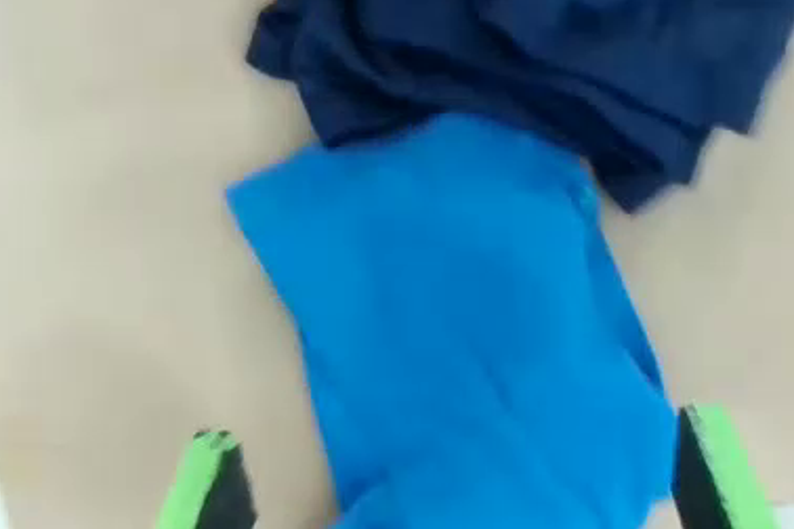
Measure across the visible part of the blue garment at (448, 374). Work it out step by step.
Real span ≈ 19.7 cm
Edge pixels: (311, 397), (646, 341)
Apparent span = sqrt((646 - 311)^2 + (397 - 341)^2) = 340 px
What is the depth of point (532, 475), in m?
0.393
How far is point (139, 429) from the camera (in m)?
0.405
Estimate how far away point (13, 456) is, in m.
0.389
